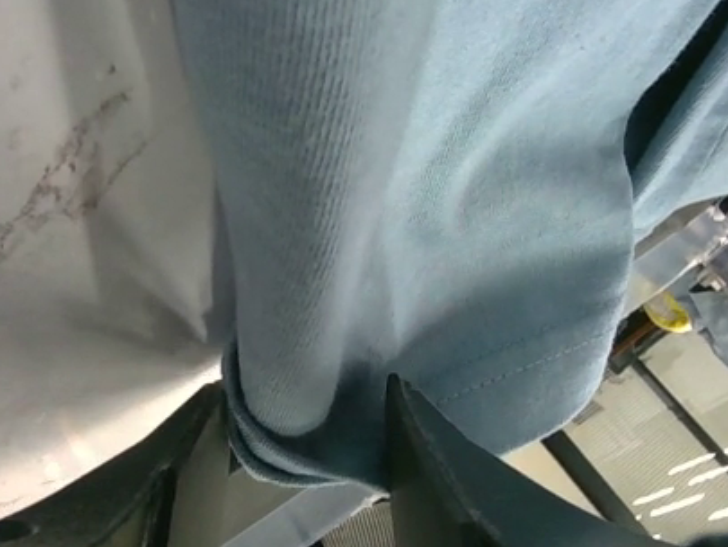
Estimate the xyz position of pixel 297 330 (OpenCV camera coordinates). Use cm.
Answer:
(-1.0, 0.8, 10.4)

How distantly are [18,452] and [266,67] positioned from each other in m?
0.093

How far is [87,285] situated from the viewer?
9.6 centimetres

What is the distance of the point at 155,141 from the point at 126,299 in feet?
0.110

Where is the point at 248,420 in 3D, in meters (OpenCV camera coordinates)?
(-0.020, 0.026, 0.123)

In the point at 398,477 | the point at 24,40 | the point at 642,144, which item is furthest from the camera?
the point at 642,144

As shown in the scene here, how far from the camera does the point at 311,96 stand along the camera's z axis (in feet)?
0.237

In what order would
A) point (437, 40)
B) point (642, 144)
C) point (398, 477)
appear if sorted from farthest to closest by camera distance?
1. point (642, 144)
2. point (398, 477)
3. point (437, 40)

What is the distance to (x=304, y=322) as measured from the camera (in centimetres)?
10.3

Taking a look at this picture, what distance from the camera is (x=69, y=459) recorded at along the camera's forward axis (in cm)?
14.2

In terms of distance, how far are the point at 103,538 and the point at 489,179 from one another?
0.312ft

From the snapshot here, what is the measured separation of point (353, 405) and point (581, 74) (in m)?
0.074

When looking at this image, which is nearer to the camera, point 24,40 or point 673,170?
point 24,40

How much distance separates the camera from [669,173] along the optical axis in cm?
18.0

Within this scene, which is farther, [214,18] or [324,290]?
[324,290]

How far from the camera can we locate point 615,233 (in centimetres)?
16.4

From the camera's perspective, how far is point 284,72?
0.227ft

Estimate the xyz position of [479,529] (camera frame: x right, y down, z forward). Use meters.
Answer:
(0.012, 0.027, 0.073)

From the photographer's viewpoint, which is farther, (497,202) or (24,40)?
(497,202)

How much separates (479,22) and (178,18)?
0.140ft

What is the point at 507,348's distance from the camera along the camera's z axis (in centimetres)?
15.9

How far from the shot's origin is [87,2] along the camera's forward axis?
0.061 m

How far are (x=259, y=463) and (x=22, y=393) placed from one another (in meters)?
0.045
